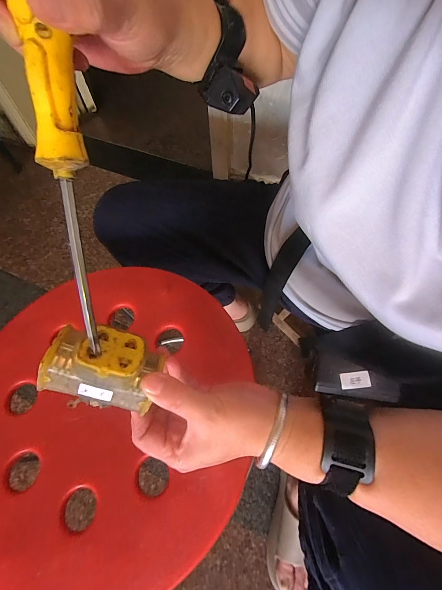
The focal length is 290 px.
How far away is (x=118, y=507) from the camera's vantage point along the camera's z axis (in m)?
0.280

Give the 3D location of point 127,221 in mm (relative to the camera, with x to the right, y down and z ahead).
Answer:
(-137, -113, 416)

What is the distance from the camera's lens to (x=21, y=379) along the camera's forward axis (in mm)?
330

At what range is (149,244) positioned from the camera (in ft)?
1.433

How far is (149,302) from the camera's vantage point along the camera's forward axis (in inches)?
14.05

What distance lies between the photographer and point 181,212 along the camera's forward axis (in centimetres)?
43.1

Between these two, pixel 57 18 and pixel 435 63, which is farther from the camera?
pixel 435 63

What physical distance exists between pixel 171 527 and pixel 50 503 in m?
0.110

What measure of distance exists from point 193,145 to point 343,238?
1073mm

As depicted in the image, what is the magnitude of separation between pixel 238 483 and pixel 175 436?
0.086m

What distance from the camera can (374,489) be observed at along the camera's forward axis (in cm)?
22.0

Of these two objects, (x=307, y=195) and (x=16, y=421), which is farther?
(x=16, y=421)

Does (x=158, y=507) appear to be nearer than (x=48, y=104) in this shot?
No

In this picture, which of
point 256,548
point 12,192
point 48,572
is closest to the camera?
point 48,572

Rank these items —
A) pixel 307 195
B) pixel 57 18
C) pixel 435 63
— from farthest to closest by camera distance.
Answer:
pixel 307 195 → pixel 435 63 → pixel 57 18

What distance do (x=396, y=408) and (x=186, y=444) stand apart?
0.175 m

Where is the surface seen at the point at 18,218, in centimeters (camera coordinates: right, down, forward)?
(-69.8, -27.8, 98.3)

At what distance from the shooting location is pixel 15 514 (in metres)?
0.284

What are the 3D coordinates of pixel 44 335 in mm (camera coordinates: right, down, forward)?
(-201, 40, 345)

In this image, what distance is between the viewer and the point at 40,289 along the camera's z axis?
859 mm

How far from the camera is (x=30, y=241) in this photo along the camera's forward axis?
3.088 ft

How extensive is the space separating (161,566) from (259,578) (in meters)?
0.458

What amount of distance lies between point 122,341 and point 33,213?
3.345 feet
